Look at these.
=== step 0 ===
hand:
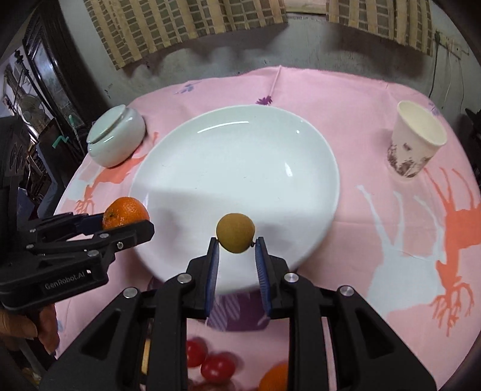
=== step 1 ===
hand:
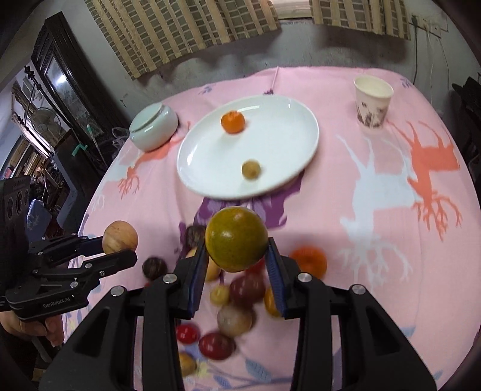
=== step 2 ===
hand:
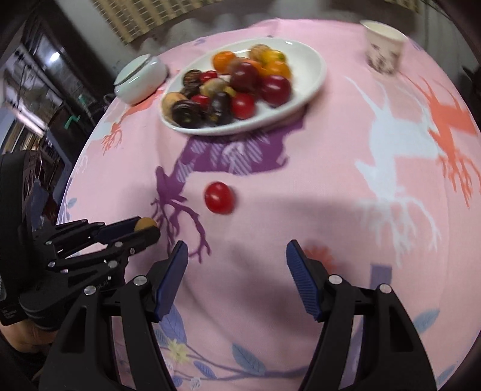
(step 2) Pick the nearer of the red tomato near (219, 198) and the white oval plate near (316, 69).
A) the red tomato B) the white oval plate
A
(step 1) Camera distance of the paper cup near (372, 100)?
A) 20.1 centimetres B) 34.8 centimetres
A
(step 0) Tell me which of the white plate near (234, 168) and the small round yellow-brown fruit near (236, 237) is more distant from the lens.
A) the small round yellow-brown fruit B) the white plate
B
